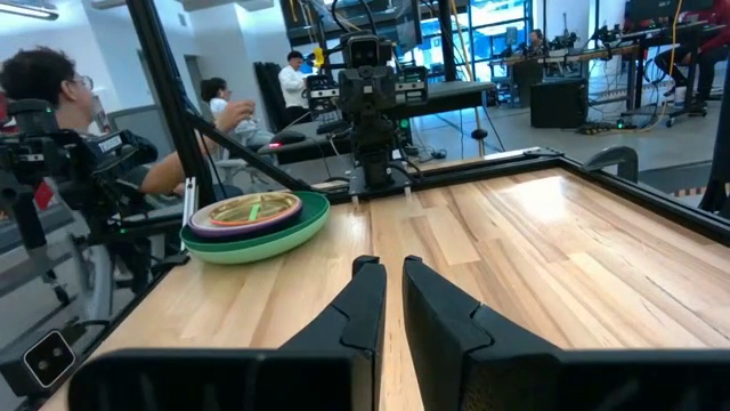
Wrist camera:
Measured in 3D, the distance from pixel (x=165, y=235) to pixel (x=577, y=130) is 451.4 cm.
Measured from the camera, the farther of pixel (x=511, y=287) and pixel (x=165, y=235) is pixel (x=165, y=235).
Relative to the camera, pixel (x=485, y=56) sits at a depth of 484.3 cm.
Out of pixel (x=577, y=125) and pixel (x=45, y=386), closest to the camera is pixel (x=45, y=386).
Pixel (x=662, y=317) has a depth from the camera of 32.1 cm.
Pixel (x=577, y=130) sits 416.3 cm from the camera.
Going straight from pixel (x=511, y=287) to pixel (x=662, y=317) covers 12.9 cm.
